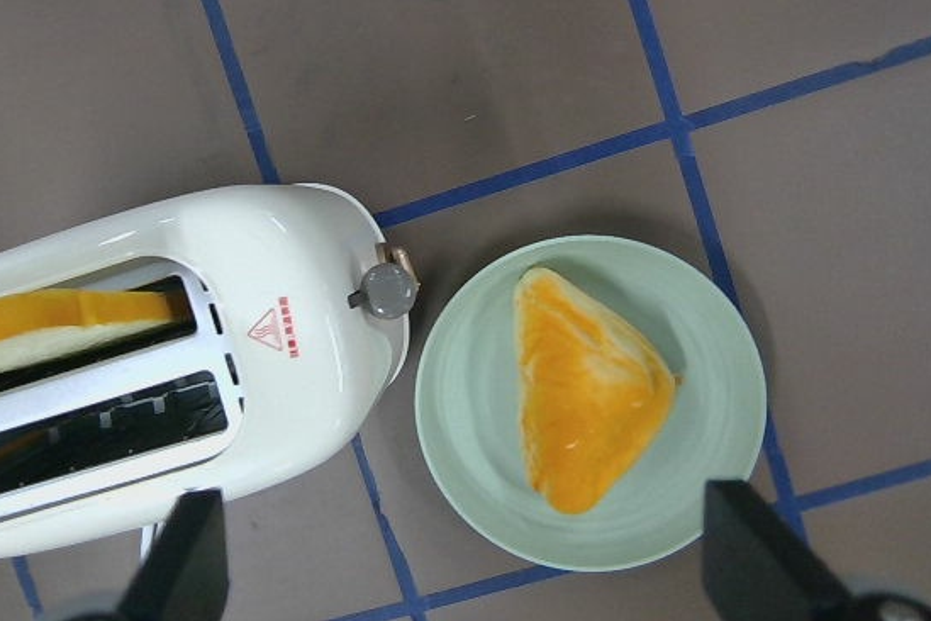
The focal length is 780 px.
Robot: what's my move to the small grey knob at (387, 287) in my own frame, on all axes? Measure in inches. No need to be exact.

Left: 1 inch, then up: 0 inches, then forward: 7 inches

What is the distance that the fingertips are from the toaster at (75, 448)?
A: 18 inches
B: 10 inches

B

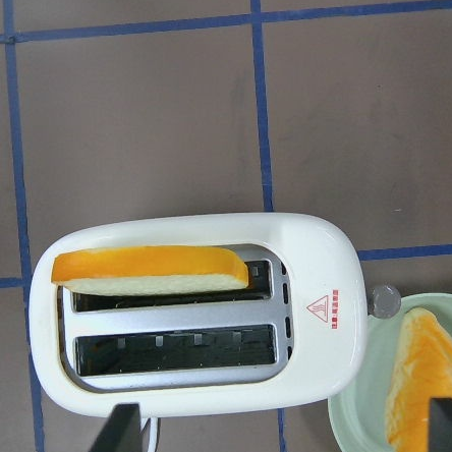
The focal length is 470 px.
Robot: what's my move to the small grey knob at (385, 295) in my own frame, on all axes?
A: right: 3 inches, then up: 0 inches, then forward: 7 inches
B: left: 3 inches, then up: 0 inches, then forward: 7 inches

A

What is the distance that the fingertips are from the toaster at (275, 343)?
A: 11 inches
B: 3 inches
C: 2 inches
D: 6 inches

D

